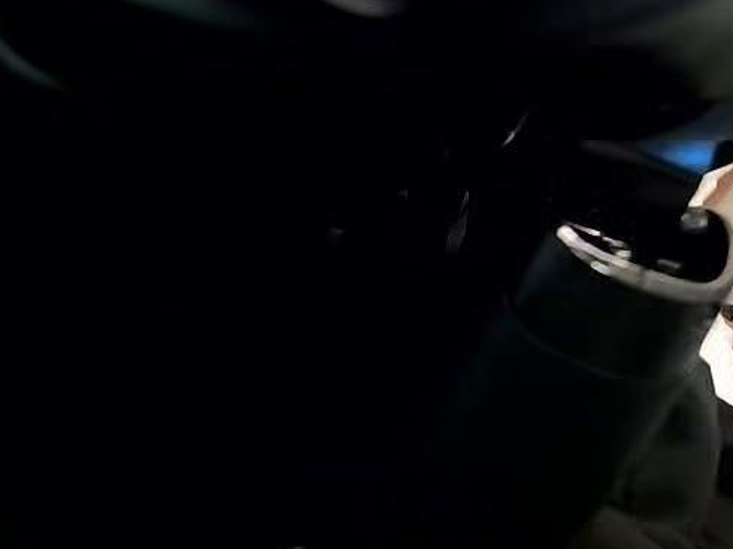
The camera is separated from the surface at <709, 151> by 7 centimetres.
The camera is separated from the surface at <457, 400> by 7 centimetres.
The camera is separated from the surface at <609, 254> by 6 centimetres.
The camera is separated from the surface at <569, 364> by 6 centimetres.
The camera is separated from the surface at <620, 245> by 7 centimetres.
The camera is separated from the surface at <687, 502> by 10 centimetres.
